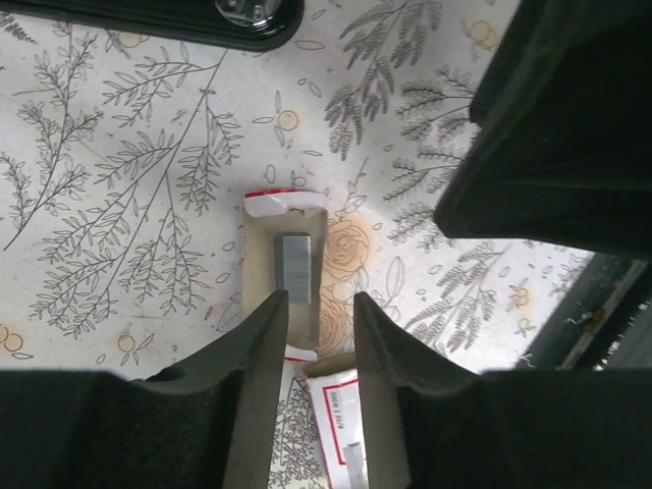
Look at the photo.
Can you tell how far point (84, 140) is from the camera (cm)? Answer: Around 17.7 centimetres
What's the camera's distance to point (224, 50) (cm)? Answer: Around 17.6 centimetres
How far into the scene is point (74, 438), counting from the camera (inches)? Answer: Around 1.2 inches
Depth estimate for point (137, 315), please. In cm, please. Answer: Around 19.0 centimetres
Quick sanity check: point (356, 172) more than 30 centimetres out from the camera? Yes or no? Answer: No
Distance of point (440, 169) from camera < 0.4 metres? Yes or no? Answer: Yes
